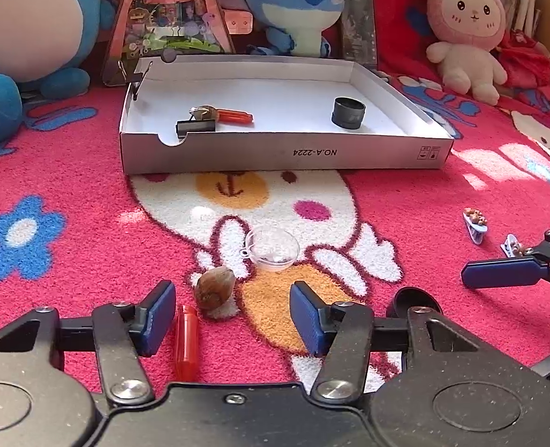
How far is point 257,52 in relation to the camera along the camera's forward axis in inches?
16.95

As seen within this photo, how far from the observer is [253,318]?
17.5 centimetres

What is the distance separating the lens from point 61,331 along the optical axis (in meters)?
0.09

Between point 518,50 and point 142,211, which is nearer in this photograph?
point 142,211

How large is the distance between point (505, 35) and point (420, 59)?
25.2 cm

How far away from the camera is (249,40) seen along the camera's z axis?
1.461ft

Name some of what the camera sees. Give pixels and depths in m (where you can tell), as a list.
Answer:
- black ring (349, 112)
- white box (284, 153): 0.267 m
- clear round dish (271, 248)
- pink blanket (2, 306): 0.145 m
- binder clip (196, 126)
- small tube (186, 344): 0.148 m

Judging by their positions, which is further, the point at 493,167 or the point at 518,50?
the point at 518,50

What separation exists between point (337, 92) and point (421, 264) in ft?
0.96

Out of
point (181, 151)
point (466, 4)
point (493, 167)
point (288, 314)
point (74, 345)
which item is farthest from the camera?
point (466, 4)

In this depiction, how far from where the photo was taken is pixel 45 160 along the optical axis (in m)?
0.24

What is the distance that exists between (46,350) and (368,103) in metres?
0.44

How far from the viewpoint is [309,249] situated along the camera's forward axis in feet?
0.72

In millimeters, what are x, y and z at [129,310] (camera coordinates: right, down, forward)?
(-44, 28, 99)

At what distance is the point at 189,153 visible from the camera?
0.25 metres

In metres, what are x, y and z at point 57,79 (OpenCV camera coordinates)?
(-0.257, -0.171, 0.334)

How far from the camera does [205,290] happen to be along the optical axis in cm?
16.8

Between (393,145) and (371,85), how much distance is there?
18.5cm
